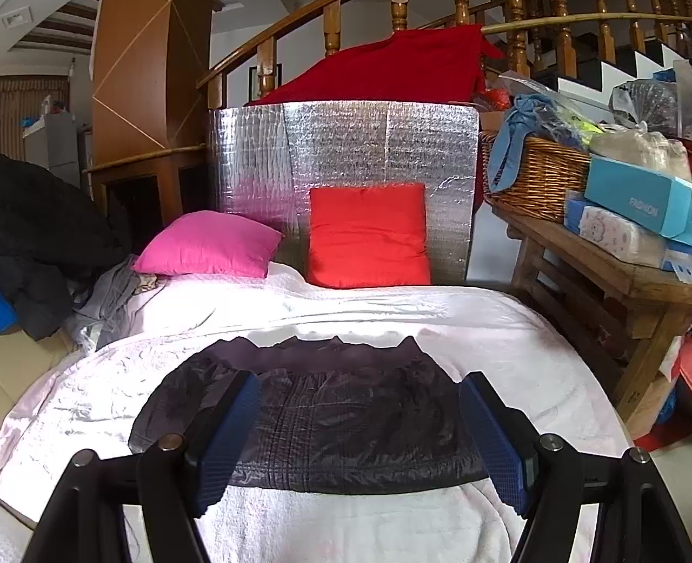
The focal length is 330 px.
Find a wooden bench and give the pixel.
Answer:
(649, 282)

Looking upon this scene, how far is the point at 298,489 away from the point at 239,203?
3.647 feet

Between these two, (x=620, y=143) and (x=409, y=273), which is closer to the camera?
(x=620, y=143)

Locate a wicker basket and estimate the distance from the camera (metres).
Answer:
(540, 174), 0.736 metres

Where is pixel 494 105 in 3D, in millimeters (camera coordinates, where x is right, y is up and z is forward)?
(426, 512, 799)

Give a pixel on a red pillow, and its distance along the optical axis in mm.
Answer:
(367, 236), 1106 mm

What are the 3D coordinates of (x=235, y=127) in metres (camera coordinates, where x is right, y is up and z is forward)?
(-0.421, 0.583, 1.117)

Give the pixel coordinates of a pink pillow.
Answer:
[211,244]

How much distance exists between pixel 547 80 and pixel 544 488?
157.4cm

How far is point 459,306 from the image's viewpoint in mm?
887

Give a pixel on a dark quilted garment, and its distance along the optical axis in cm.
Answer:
[346,423], 43.8 cm

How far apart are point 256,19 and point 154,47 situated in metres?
3.845

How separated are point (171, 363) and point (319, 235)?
2.176 ft

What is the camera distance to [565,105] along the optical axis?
643 mm

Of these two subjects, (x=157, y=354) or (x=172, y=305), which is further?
(x=172, y=305)

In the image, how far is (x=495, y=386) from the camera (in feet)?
1.878

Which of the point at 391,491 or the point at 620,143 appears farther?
the point at 620,143

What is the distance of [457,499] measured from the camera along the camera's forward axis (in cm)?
36.1

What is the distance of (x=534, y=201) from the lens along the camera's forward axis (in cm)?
77.5

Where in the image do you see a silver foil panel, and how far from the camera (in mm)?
(351, 147), 1149 mm

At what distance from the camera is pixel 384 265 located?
1.066m

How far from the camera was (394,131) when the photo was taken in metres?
1.107

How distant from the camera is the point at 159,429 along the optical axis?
1.360 feet
